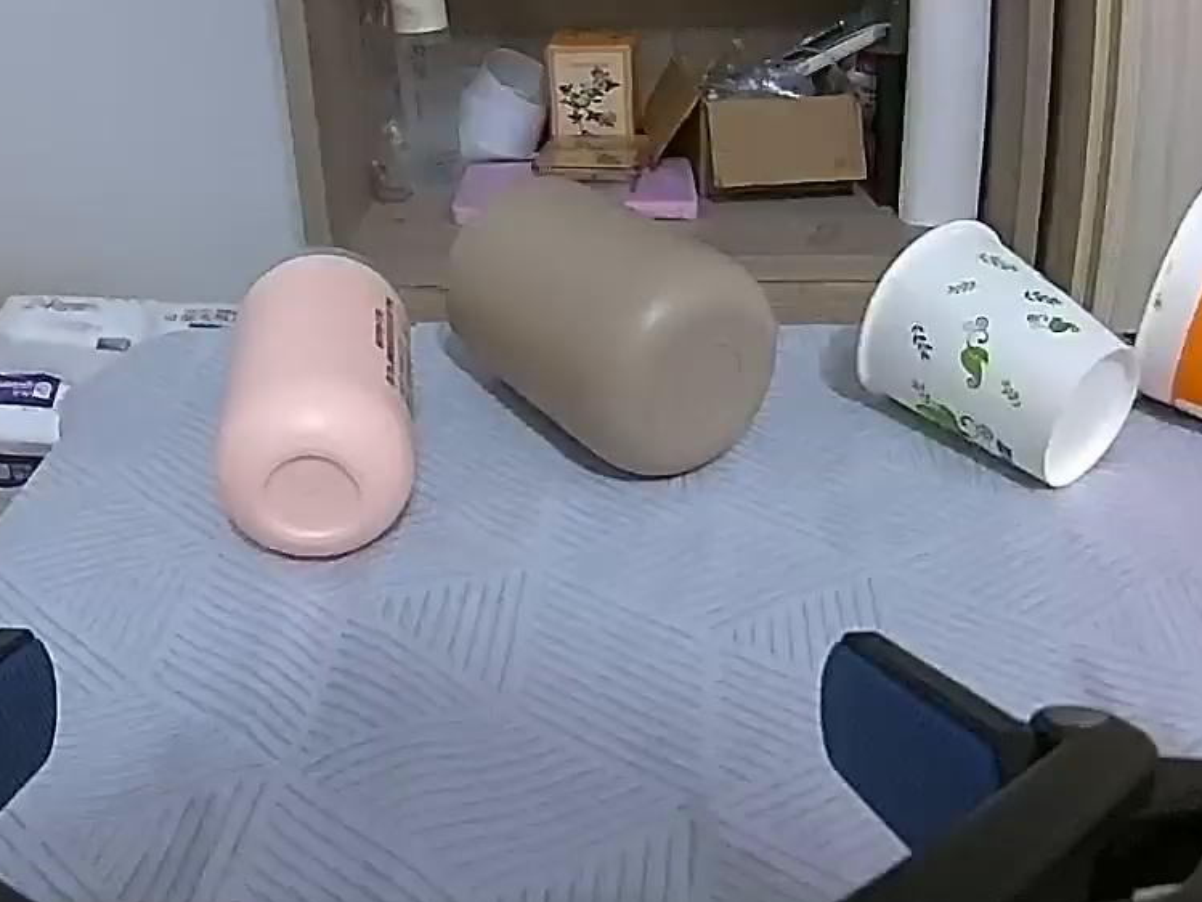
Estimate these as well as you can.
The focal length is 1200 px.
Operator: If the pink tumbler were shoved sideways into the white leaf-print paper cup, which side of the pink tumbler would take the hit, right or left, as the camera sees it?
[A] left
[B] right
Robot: B
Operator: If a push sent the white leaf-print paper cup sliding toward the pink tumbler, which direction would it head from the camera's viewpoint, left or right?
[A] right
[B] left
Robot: B
